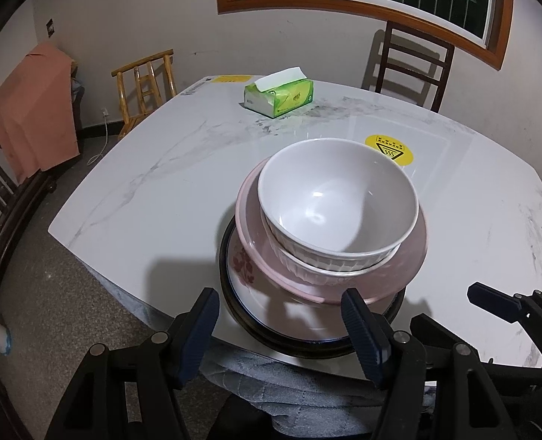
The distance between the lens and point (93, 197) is 13.6 in.
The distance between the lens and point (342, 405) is 6.8 in.
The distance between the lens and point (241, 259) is 8.7 in.
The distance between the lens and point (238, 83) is 23.9 in.
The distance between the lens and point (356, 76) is 38.5 in.
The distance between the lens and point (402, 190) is 6.1 in.
